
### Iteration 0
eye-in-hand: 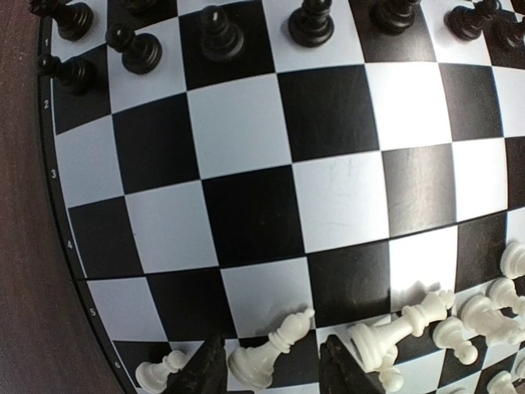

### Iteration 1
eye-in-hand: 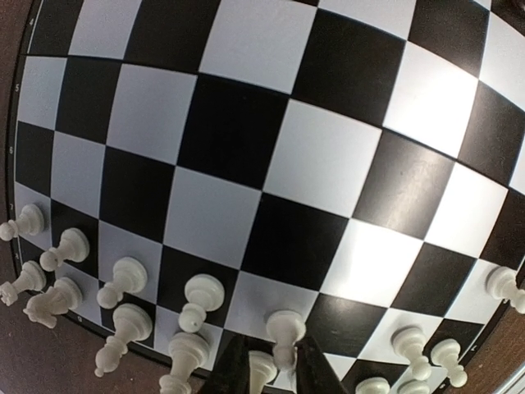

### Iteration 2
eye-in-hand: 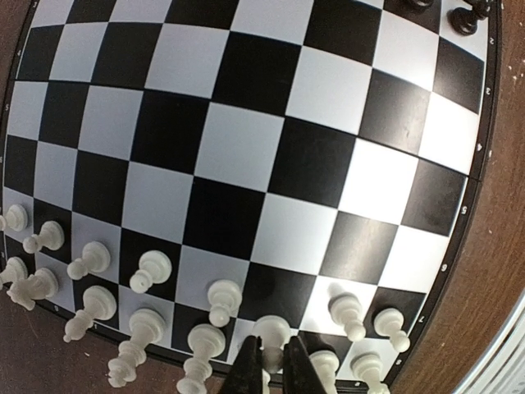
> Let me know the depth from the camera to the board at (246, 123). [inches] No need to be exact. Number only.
4
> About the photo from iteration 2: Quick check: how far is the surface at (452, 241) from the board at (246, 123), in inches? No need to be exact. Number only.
5
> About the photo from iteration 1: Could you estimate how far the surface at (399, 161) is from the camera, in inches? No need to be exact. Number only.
3
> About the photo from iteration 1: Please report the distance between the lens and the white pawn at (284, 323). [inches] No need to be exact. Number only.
4
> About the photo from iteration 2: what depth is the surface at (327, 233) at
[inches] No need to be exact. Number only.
5
